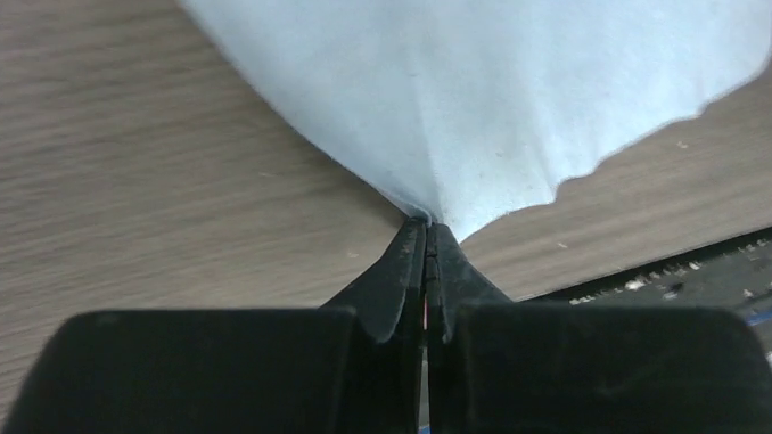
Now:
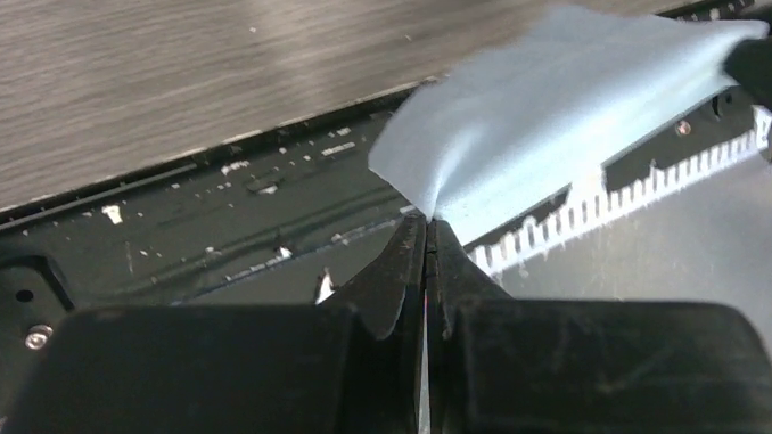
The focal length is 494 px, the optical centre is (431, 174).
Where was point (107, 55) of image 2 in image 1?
[141, 298]
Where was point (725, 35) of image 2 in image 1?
moved
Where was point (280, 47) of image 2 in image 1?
hidden
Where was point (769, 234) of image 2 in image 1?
out of view
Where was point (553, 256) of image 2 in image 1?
hidden
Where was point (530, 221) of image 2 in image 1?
hidden
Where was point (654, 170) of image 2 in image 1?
out of view
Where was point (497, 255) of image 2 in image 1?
hidden
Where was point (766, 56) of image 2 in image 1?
moved
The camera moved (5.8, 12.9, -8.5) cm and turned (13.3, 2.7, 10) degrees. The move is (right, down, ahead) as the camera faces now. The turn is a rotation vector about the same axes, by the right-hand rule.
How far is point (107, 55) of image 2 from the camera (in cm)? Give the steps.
Same point in image 1: (141, 298)
Lens distortion: small
With the camera's turn undone = (141, 298) rotated by (-13.3, -2.7, -10) degrees = (116, 496)
Disparity in y = 496 - 55 = 441 px
Pixels from centre = 496 - 174 = 322 px
Depth = (focal length · move down - pixels from centre · move ahead) / disparity = (494 · 12.9 - 322 · (-8.5)) / 441 = (6372.6 - (-2737)) / 441 = 9109.6 / 441 = 20.7 cm
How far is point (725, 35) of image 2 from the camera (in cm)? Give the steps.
Same point in image 1: it moved, so can't triangulate
Depth ≈ 16.6 cm
